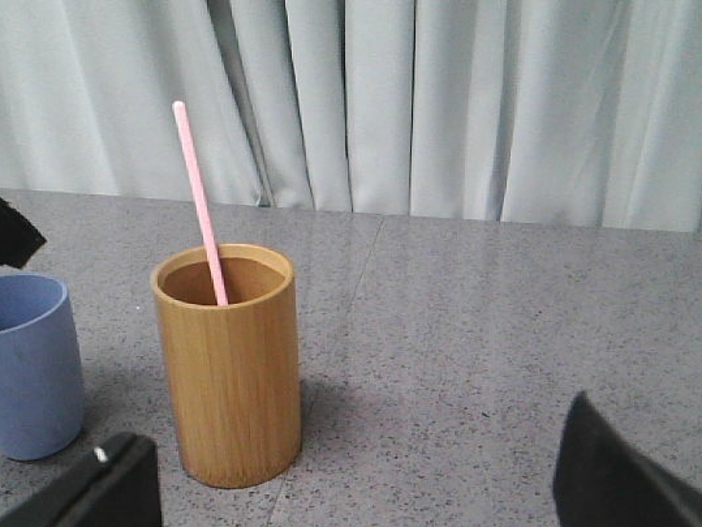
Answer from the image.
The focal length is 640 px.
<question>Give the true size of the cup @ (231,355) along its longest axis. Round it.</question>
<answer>15 cm</answer>
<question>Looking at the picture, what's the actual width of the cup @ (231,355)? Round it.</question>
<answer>8 cm</answer>
